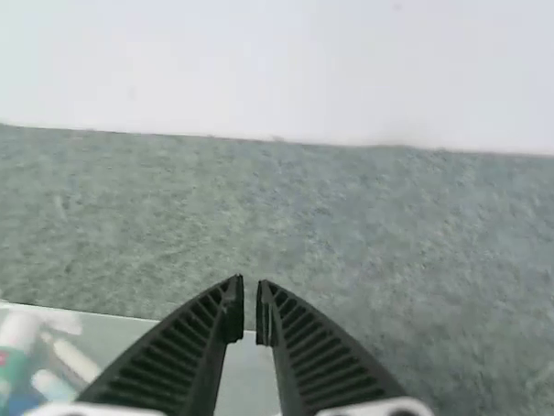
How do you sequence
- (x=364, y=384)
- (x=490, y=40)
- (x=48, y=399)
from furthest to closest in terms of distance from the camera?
1. (x=490, y=40)
2. (x=48, y=399)
3. (x=364, y=384)

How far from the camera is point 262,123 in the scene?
0.388 m

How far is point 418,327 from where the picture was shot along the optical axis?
0.266 m

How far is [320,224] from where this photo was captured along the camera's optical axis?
0.325 meters

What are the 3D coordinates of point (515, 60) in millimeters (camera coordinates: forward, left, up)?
(330, -191, 118)

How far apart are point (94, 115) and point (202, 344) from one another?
359 mm

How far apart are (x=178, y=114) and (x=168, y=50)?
64 millimetres

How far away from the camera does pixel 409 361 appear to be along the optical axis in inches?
9.86

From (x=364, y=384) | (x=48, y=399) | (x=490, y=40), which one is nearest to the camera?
(x=364, y=384)

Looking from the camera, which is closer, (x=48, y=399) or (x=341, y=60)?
(x=48, y=399)

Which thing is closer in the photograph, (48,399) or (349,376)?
(349,376)

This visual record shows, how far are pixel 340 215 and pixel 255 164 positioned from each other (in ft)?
0.320

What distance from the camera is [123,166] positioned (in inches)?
15.02

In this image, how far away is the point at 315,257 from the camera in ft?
0.996

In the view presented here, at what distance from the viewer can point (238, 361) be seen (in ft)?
0.805

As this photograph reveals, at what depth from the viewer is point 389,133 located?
1.271ft

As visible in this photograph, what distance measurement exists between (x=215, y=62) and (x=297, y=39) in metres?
0.071

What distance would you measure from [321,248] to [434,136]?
171 millimetres

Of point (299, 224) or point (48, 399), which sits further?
point (299, 224)

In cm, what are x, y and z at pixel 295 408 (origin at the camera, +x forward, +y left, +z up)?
(8.3, -0.4, -4.0)

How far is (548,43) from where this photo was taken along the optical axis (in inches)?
12.55

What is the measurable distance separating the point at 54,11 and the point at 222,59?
13.4 cm

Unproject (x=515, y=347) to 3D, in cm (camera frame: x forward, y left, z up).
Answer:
(26.1, -15.0, -8.8)
